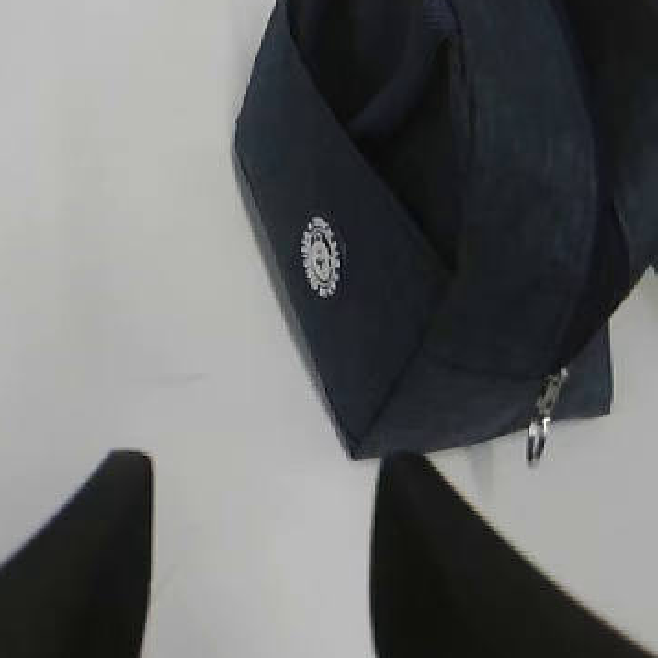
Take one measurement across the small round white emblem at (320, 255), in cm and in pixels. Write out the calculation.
Actual span ≈ 3.5 cm
Edges: (320, 217), (320, 296)
Span in pixels = 296 − 217 = 79 px
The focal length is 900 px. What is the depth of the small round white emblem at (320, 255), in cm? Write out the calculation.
Depth = focal length × actual span ÷ span in pixels = 900 × 3.5 ÷ 79 = 39.9 cm
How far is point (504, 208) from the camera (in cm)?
26.8
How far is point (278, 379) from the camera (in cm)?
41.1
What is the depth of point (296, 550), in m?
0.357
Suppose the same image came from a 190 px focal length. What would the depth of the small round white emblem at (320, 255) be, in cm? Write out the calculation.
Depth = focal length × actual span ÷ span in pixels = 190 × 3.5 ÷ 79 = 8.4 cm
